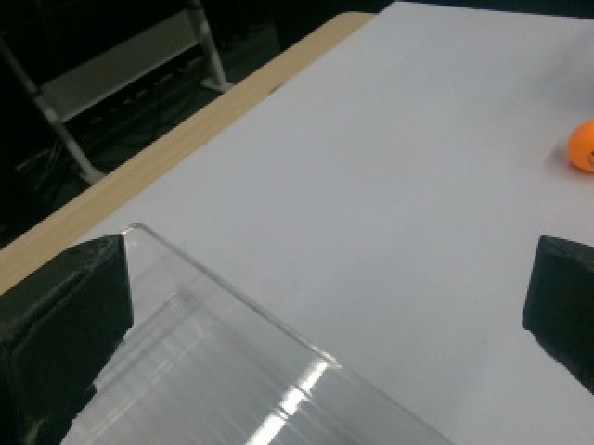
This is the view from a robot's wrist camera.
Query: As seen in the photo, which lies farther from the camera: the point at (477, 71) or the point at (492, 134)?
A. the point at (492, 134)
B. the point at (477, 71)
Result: B
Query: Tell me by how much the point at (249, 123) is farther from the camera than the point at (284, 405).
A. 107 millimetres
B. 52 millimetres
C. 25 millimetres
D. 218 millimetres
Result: D
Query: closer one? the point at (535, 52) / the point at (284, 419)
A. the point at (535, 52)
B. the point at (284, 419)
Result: B
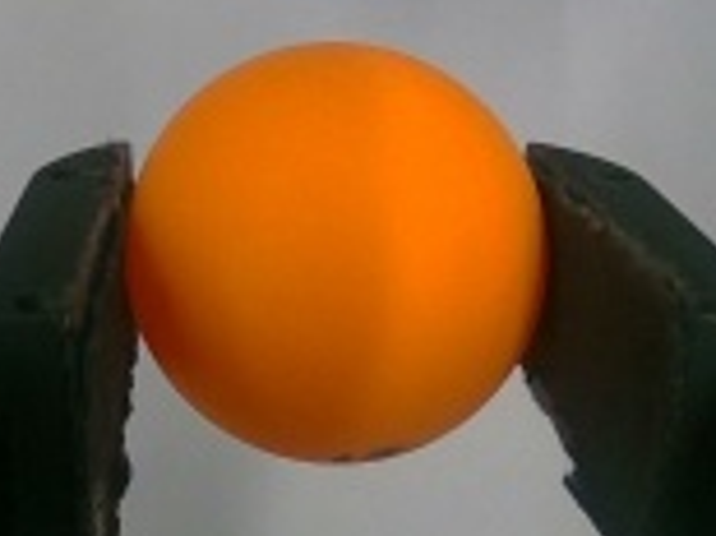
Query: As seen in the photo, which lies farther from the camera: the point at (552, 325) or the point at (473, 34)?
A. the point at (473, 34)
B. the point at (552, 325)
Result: A
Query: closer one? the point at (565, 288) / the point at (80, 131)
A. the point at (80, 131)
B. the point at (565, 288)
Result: B
